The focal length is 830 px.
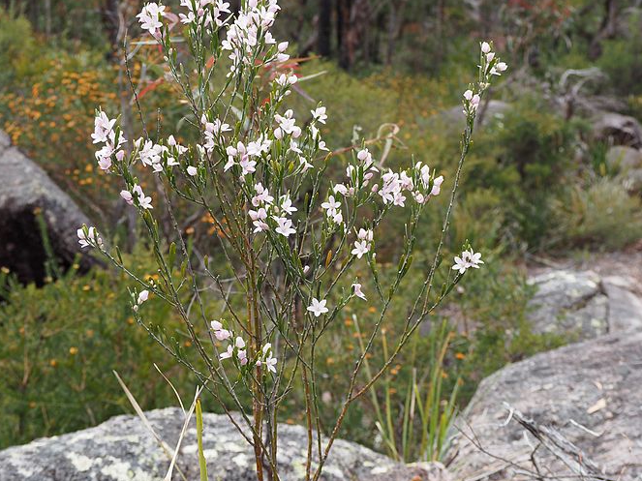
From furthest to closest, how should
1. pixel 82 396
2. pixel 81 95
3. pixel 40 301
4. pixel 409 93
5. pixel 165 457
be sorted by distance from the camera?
pixel 409 93 > pixel 81 95 > pixel 40 301 > pixel 82 396 > pixel 165 457

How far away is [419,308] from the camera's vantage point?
4853mm

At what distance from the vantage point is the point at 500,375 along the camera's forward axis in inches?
136

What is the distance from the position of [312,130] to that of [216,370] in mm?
527

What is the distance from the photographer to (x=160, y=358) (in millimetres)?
3509

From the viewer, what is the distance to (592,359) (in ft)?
10.9

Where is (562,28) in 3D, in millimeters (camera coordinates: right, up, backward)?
(4393, 3866, -15109)

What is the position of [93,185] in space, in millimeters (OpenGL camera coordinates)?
(-1816, 441, -6545)

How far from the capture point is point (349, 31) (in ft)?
44.6

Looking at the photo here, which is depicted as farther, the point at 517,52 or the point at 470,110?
the point at 517,52

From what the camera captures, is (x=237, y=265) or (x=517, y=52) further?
(x=517, y=52)

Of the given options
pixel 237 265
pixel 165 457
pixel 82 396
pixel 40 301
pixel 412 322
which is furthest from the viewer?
pixel 237 265

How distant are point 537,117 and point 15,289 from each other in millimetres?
5710

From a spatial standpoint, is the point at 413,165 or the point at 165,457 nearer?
the point at 413,165

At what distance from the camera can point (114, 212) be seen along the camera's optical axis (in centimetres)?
629

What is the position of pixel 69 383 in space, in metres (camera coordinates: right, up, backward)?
(-1.04, -0.59, -3.38)

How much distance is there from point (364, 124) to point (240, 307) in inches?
96.9

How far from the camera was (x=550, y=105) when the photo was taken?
9.79 meters

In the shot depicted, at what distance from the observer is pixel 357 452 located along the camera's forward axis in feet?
8.72

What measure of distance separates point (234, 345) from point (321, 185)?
15.2ft

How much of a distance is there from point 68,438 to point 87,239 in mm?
1014

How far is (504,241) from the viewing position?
7597 millimetres

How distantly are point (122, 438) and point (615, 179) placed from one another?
24.8ft
